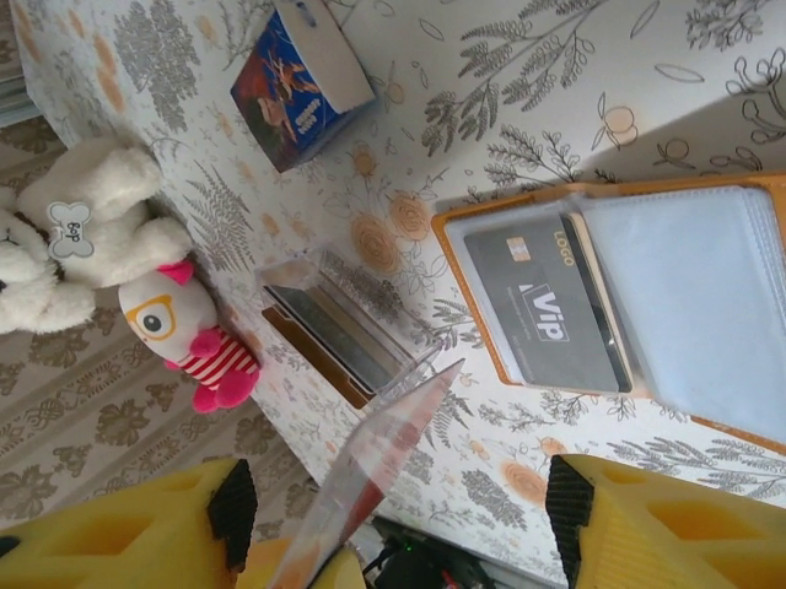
- Depth estimate for the dark card seen at (531, 263), please. Report lengths in cm. Return JSON.
- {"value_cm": 20.3}
- Whether the dark card seen at (531, 263) is to the gripper's right. Return JSON.
- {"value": true}
